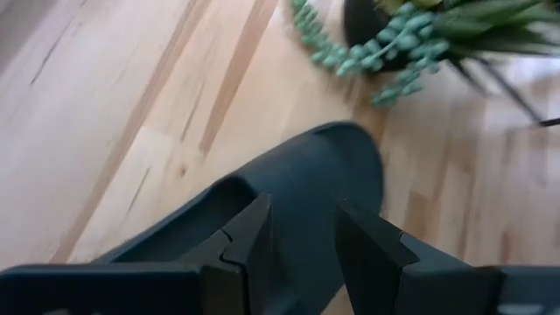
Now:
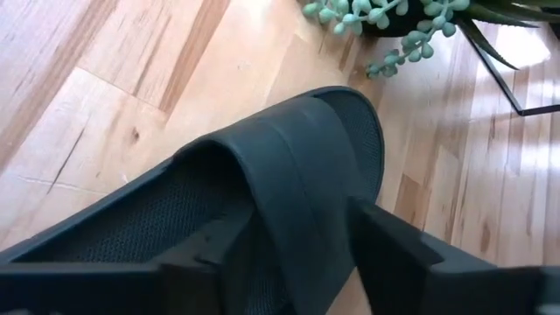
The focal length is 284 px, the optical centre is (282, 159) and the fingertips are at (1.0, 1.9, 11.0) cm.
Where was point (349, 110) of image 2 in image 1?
[348, 142]
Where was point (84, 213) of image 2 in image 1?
[153, 228]
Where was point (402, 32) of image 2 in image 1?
[398, 69]
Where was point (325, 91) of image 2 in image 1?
[327, 127]
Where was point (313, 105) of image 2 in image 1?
[315, 142]
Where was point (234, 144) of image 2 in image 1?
[253, 180]
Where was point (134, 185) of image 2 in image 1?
[186, 207]
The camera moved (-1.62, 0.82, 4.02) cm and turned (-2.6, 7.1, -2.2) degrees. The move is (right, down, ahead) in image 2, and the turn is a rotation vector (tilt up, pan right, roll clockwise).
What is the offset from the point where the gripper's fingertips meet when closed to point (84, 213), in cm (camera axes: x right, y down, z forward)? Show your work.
In image 1: (153, 228)
Lens distortion: small
With the camera's turn undone = (153, 228) rotated by (2.6, -7.1, 2.2) degrees = (107, 213)
Parallax in x = 107 - 84 = 23 px
Pixels from centre = 107 - 282 = -175 px
Depth = (focal length * move right - pixels from centre * move ahead) / parallax = (284 * (-1.62) - (-175) * 4.02) / 23 = (-460.08 - (-703.5)) / 23 = 243.42 / 23 = 10.6 cm
Right of the camera = (x - centre x) * depth / focal length = (84 - 282) * 10.6 / 284 = -7.4 cm
Down from the camera = (y - centre y) * depth / focal length = (213 - 159) * 10.6 / 284 = 2.0 cm
Offset = (right, down, depth) - fingertips = (-7.4, 2.0, 10.6) - (1.0, 1.9, 11.0) = (-8.4, 0.1, -0.4) cm
Between the fingers? no
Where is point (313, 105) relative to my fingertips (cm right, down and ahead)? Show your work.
In image 1: (315, 142)
Lens distortion: small
With the camera's turn undone = (315, 142) rotated by (2.6, -7.1, 2.2) degrees = (281, 130)
Parallax in x = 281 - 313 = -32 px
Pixels from centre = 281 - 282 = -1 px
Depth = (focal length * move right - pixels from centre * move ahead) / parallax = (284 * (-1.62) - (-1) * 4.02) / (-32) = (-460.08 - (-4.02)) / (-32) = -456.06 / (-32) = 14.3 cm
Right of the camera = (x - centre x) * depth / focal length = (313 - 282) * 14.3 / 284 = 1.6 cm
Down from the camera = (y - centre y) * depth / focal length = (105 - 159) * 14.3 / 284 = -2.7 cm
Offset = (right, down, depth) - fingertips = (1.6, -2.7, 14.3) - (1.0, 1.9, 11.0) = (0.6, -4.6, 3.3) cm
Between the fingers? no
